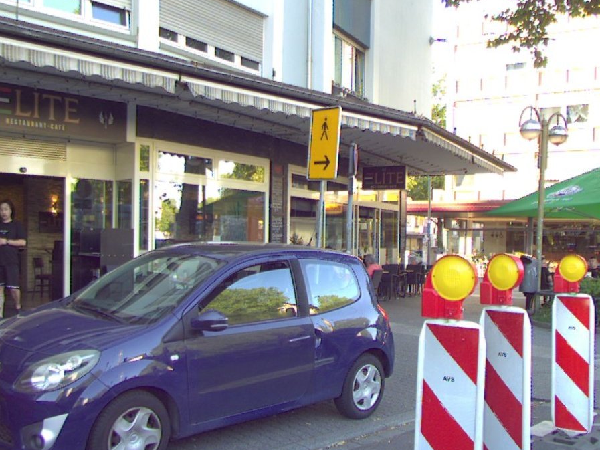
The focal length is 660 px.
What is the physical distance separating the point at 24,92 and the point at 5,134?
35.4 inches

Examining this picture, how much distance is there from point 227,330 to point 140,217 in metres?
6.58

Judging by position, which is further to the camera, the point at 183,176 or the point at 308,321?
the point at 183,176

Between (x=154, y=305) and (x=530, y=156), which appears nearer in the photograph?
(x=154, y=305)

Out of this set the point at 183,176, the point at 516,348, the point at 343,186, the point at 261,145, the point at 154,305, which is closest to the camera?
the point at 154,305

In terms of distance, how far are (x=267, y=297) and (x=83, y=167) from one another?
643 centimetres

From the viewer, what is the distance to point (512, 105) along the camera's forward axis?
34.2 metres

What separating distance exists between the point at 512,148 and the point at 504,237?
10097 mm

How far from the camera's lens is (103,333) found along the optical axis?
420 cm

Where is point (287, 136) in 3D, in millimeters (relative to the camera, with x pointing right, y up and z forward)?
(-287, 1805, 14200)

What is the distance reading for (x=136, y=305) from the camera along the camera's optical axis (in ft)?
15.5

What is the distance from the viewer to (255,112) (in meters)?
11.8

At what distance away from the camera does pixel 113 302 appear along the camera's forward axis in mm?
4774

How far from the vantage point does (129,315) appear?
4.50m

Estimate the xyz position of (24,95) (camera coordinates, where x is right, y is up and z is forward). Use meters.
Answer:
(-3.98, 1.80, 9.47)

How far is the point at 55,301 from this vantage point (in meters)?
5.06

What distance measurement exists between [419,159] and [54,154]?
1109 cm

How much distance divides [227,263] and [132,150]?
6467 mm

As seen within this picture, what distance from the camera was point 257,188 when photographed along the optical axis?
13386 mm

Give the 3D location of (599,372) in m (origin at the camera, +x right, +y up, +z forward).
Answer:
(3.53, -1.69, 7.98)

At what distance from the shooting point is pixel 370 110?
11865 millimetres

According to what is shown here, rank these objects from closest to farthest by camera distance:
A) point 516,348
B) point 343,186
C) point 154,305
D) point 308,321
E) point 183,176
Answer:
1. point 154,305
2. point 308,321
3. point 516,348
4. point 183,176
5. point 343,186

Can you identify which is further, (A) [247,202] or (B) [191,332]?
(A) [247,202]
